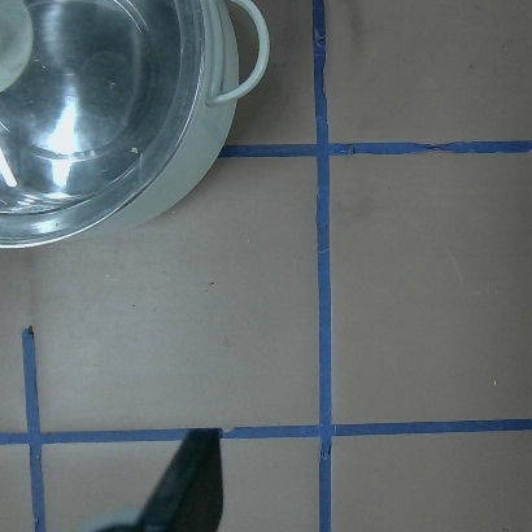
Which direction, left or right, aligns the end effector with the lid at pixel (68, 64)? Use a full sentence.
Relative to the gripper, the lid at pixel (68, 64) is on the left.
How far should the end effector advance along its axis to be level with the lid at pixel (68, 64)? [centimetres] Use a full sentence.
Looking down the gripper's axis, the fingertips are behind the lid at pixel (68, 64) by 24.7 cm.
